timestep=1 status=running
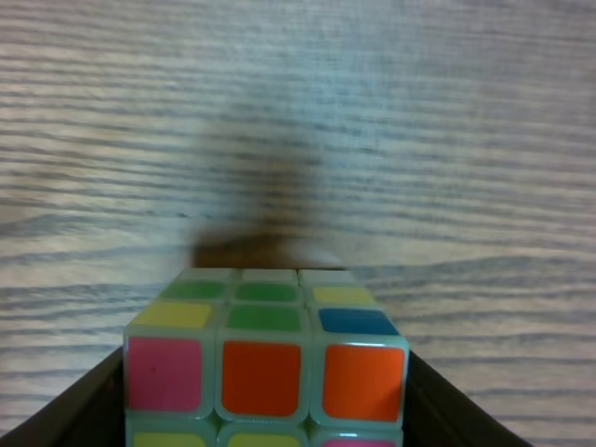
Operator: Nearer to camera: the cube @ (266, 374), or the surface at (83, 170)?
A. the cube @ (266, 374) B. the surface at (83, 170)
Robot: A
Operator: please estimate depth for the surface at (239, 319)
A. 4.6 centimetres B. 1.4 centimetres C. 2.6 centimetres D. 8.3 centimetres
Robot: D
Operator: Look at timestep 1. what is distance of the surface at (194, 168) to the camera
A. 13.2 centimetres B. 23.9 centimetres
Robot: A
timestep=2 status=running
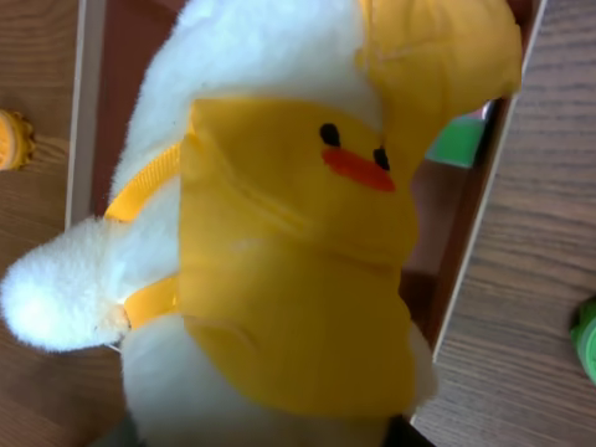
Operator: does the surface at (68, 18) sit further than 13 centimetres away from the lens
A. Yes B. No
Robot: A
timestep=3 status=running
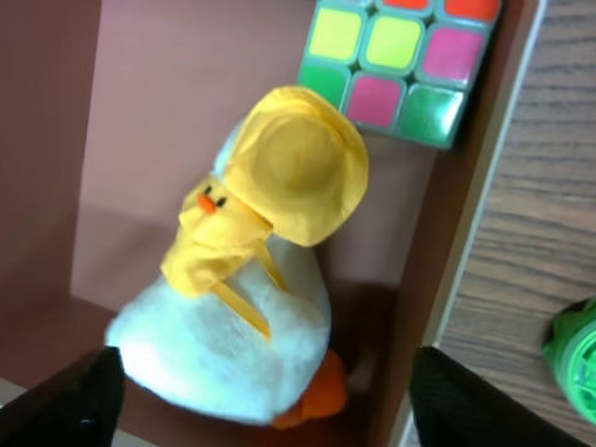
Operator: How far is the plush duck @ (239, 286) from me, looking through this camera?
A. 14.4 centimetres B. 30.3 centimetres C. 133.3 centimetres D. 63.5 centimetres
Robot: A
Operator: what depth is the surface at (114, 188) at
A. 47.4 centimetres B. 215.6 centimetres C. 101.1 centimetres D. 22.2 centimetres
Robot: D
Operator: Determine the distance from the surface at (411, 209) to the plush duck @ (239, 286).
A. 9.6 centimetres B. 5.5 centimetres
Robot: A
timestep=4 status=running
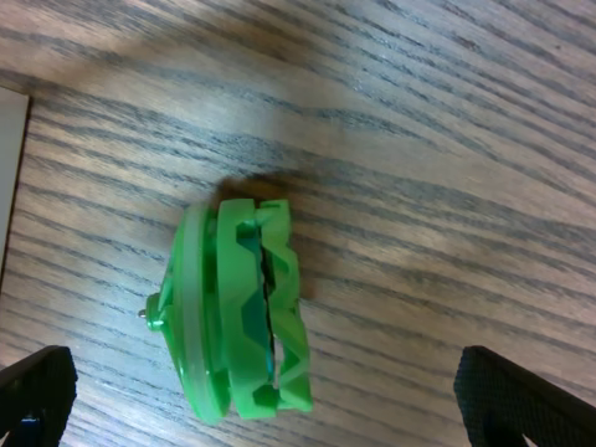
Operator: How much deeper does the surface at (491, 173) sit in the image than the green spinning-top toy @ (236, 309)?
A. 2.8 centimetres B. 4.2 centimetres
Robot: B
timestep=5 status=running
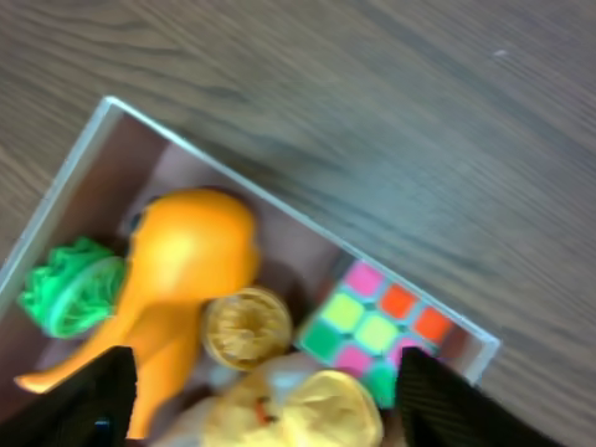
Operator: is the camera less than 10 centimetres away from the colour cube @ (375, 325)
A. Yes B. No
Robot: B
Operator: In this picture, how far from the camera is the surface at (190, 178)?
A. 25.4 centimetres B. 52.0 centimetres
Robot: A
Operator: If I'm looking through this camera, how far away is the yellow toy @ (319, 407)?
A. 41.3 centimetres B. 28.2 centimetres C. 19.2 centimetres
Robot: C
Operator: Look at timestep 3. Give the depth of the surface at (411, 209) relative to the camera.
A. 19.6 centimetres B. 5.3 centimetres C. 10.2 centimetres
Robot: A
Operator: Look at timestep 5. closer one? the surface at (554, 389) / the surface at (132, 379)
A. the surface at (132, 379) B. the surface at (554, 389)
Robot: A
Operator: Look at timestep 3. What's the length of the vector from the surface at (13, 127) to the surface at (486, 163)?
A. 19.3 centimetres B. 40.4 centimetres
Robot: A
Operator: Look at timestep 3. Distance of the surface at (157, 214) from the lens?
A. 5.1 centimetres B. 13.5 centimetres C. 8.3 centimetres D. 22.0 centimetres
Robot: D
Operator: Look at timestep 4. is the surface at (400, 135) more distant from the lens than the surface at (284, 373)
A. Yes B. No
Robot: A
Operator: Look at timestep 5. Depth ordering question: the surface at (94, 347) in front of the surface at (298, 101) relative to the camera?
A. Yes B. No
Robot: A
